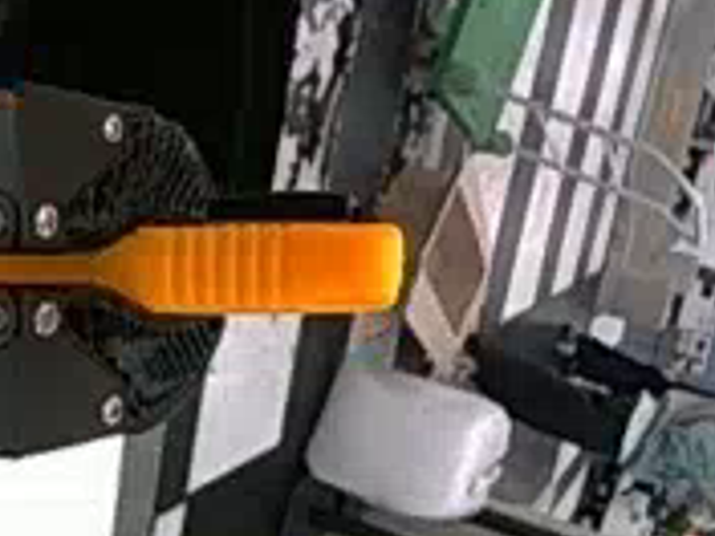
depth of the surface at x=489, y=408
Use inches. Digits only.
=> 102.8
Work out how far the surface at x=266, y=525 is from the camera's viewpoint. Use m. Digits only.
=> 2.603
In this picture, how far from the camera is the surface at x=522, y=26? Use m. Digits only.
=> 2.722
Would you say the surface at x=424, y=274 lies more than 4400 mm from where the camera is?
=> nope
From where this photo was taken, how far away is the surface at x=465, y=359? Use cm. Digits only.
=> 326.5
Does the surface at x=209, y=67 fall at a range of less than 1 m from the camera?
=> yep
